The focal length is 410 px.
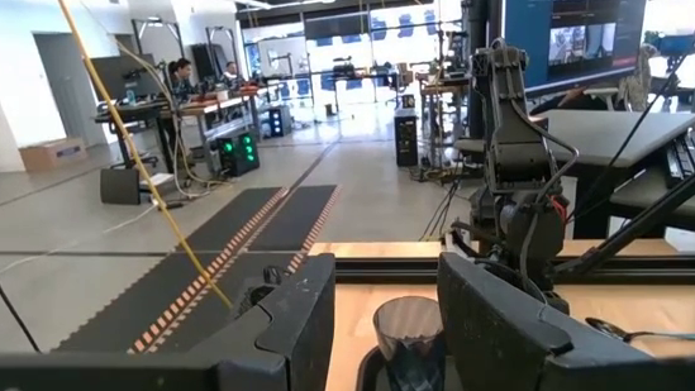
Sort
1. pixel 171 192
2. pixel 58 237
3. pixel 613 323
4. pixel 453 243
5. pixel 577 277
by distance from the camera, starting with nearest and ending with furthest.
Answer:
pixel 613 323
pixel 577 277
pixel 453 243
pixel 58 237
pixel 171 192

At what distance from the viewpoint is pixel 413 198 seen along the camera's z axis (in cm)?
370.2

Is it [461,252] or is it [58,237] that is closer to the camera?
[461,252]

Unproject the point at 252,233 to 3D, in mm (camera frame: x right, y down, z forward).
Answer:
(-763, 306, 3283)

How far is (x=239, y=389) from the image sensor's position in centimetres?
4.2

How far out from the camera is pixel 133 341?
2.079m

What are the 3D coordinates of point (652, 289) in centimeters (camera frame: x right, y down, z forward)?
(51.8, 15.9, 68.5)

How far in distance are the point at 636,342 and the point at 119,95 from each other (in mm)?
4682

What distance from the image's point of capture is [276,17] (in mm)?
5835

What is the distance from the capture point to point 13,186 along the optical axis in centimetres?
528.4

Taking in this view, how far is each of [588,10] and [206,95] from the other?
4743 millimetres

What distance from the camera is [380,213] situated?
344.4cm

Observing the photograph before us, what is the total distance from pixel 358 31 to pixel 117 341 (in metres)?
4.911

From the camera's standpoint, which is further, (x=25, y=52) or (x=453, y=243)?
(x=25, y=52)

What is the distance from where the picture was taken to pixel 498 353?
70 millimetres

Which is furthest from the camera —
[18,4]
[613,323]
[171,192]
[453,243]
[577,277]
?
[18,4]

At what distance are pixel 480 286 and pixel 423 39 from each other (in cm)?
605.1

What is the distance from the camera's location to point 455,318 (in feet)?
0.293

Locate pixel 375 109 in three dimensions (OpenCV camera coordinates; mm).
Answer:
(406, -1259, 6043)

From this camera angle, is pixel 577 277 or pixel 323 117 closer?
pixel 577 277

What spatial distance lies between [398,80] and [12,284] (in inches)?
185.62

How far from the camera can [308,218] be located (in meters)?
3.465

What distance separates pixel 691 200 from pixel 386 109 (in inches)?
210.63
